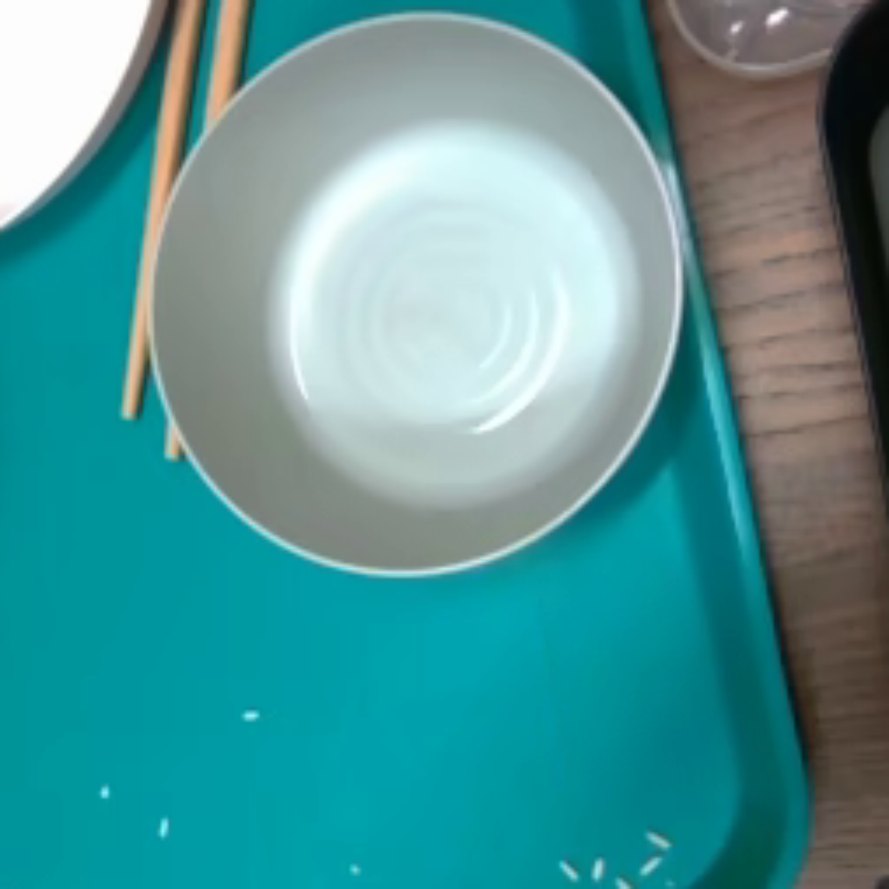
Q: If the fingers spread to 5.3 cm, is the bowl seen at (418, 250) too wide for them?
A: yes
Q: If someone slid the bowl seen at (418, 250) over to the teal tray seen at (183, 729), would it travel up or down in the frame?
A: down
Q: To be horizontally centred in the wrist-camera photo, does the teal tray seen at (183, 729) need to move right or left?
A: right
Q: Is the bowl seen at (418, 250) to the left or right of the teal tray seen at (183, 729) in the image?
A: right
